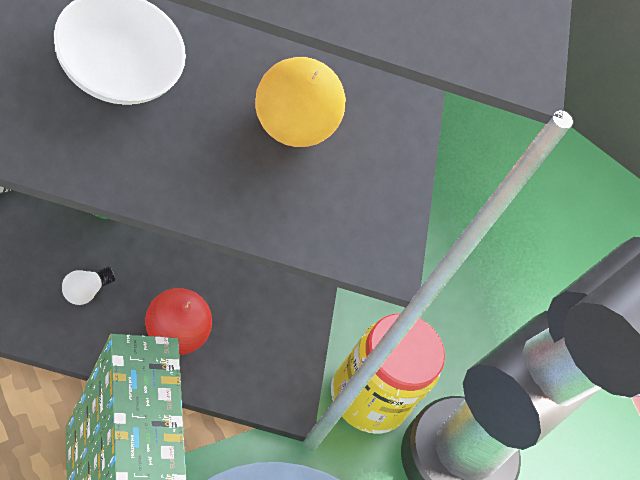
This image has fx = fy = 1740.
- distance from camera to the spot at column 285, row 417: 5.7ft.
- the jar at column 393, row 378 / the spot at column 177, row 44 distance: 1.3ft.
- viewer distance to the spot at column 429, row 316: 6.2ft.
- measured depth of the bulb at column 85, row 284: 5.6ft.
- estimated depth of the bowl at column 119, row 49: 5.0ft.
- the spot at column 296, row 199 distance from lens: 5.0ft.
- the spot at column 608, row 403 distance from viewpoint: 6.2ft.
